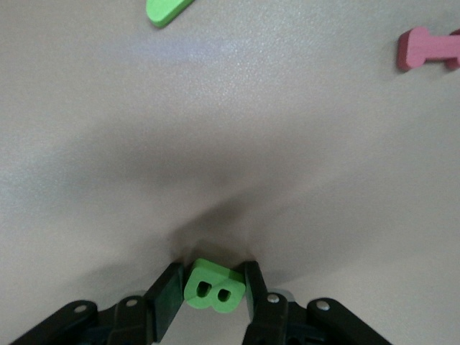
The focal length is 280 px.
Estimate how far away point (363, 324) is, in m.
0.098
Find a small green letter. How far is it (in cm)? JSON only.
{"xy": [216, 287], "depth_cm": 14.5}
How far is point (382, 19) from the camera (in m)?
0.128
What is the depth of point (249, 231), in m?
0.150
